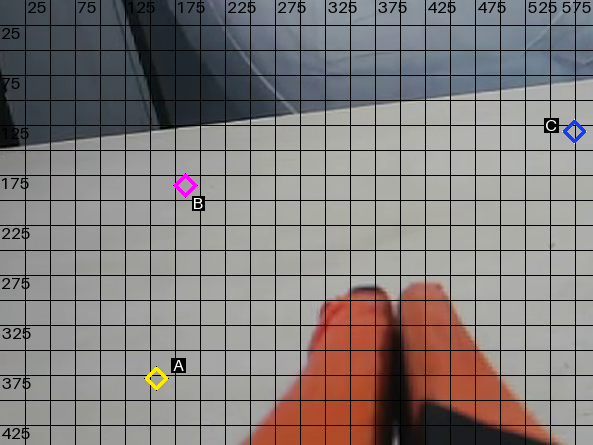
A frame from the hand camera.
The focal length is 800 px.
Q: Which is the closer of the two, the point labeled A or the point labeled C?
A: The point labeled A.
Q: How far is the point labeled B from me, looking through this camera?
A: Approximately 26.0in.
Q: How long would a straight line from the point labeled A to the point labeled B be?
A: Approximately 9.0in.
